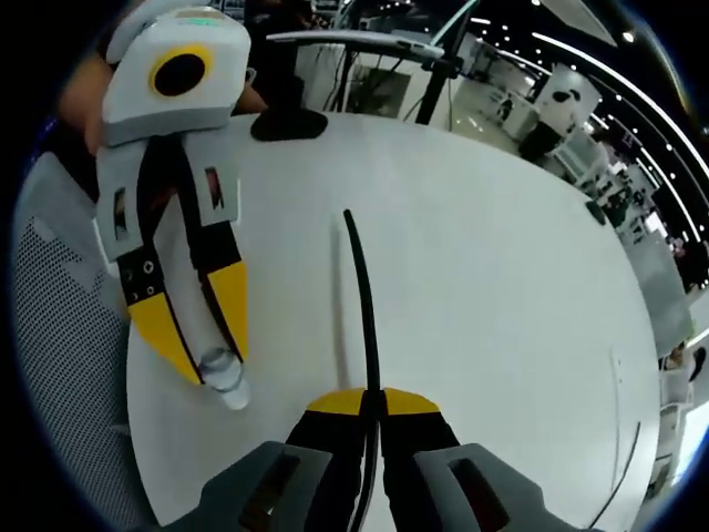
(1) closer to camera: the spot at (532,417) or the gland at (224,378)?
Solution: The gland at (224,378)
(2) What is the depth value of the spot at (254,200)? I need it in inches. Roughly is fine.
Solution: 8in
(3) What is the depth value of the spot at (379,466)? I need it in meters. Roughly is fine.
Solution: 0.11m
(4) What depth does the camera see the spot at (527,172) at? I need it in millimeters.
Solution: 381mm
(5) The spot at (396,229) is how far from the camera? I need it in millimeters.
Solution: 206mm
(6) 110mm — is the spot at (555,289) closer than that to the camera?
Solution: No
